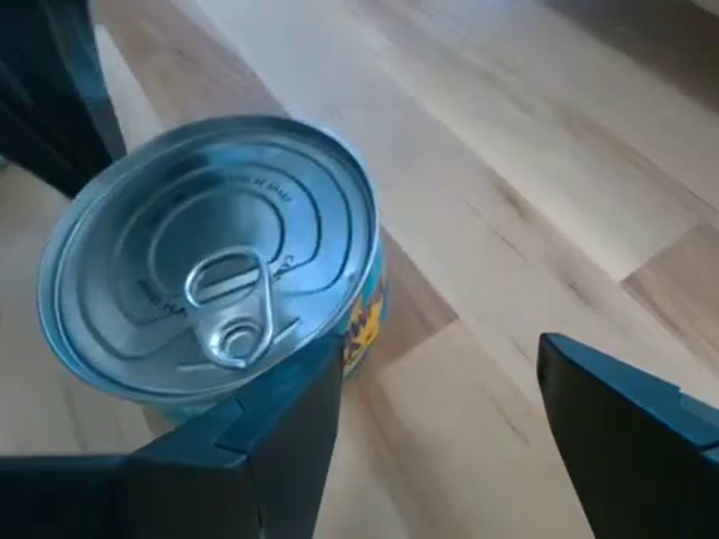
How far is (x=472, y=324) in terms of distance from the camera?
138 mm

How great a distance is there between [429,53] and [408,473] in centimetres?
16.9

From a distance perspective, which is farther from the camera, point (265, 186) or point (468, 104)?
point (468, 104)

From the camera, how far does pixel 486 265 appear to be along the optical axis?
5.82 inches

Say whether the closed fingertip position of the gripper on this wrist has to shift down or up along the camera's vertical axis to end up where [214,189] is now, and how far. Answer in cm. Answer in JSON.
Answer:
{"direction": "up", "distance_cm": 4.0}

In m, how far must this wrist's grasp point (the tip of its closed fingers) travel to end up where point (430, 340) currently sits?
0.030

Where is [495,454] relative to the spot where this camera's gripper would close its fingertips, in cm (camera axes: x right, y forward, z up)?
(1.4, 1.1, -2.7)

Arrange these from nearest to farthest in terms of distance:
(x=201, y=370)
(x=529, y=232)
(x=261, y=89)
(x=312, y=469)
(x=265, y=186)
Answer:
(x=312, y=469), (x=201, y=370), (x=265, y=186), (x=529, y=232), (x=261, y=89)

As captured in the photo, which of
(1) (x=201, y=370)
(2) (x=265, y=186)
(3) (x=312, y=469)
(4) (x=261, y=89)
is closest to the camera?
(3) (x=312, y=469)

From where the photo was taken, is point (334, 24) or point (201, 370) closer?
point (201, 370)

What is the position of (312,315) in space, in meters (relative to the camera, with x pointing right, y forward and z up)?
(-0.010, 0.112, -0.010)

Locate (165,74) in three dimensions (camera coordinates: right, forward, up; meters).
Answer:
(-0.088, 0.228, 0.089)

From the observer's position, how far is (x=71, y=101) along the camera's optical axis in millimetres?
135

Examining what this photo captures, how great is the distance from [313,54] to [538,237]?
13.4cm

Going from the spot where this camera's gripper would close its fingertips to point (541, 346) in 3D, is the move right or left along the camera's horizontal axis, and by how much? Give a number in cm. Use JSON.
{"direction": "right", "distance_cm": 1.9}

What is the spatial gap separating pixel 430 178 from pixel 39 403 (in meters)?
0.139

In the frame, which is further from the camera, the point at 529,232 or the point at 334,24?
the point at 334,24

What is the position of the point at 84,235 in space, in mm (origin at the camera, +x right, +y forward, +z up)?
(-68, 127, 8)

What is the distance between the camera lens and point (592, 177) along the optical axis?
15.9cm

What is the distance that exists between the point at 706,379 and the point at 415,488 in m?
0.081

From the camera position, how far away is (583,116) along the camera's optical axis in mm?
174

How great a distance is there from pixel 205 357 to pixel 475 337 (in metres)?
0.072

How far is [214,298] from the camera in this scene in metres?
0.118

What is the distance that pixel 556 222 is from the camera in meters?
0.152

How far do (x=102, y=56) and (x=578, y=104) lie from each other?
0.722 feet

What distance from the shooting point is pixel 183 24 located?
25.0cm

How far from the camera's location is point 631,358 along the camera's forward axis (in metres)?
0.125
